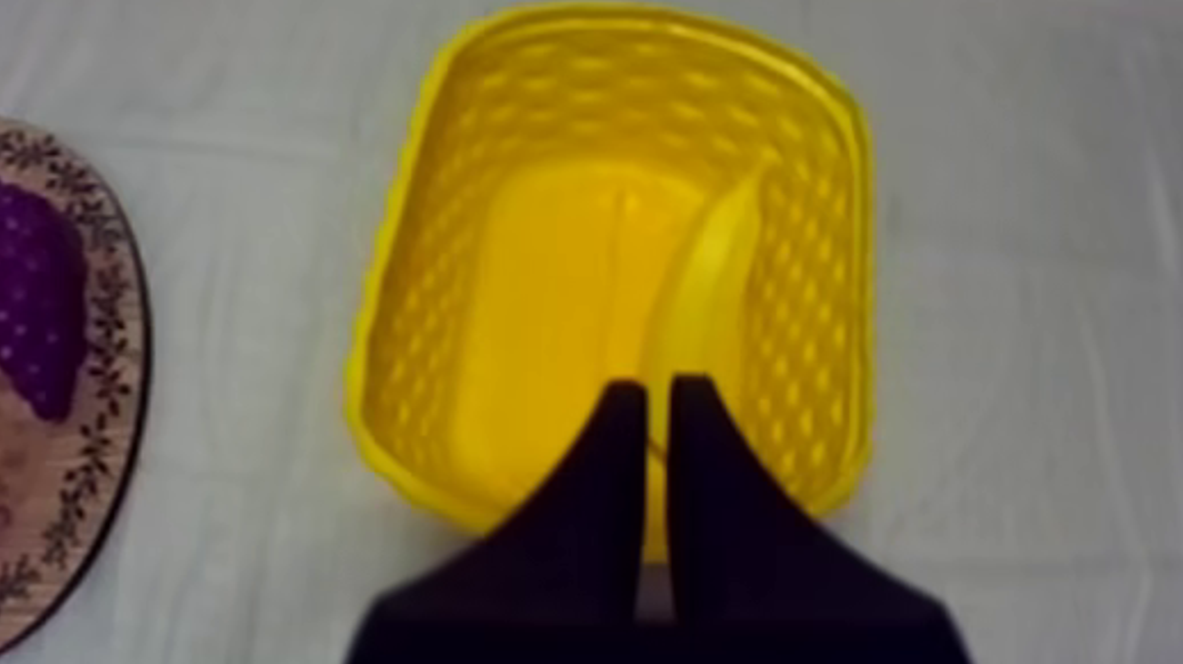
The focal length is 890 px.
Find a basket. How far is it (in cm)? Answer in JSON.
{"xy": [501, 156], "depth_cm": 41.0}
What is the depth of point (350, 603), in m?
0.335
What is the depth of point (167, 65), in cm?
42.7
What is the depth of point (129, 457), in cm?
34.0
